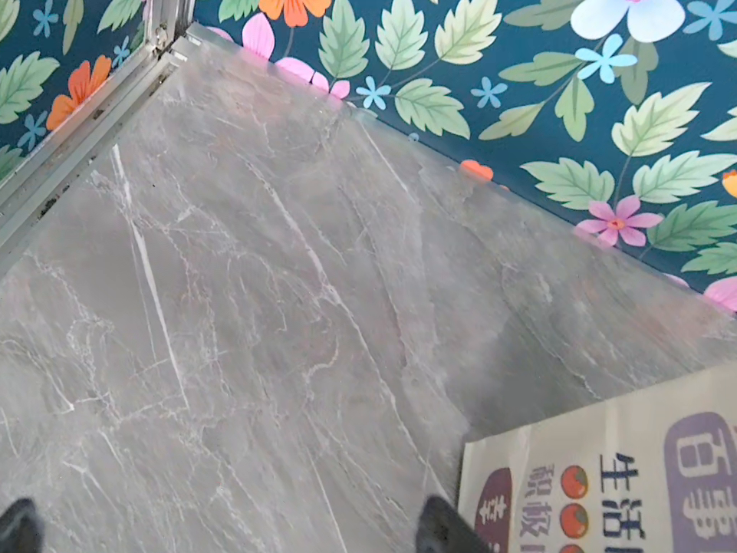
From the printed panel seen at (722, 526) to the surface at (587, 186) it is 36.0 cm.
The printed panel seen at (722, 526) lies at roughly 22.9 cm from the camera.
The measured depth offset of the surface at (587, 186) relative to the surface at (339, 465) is 20.7 cm.
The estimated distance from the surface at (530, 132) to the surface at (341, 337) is 27.0 cm.
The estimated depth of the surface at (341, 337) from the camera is 37.8 cm.
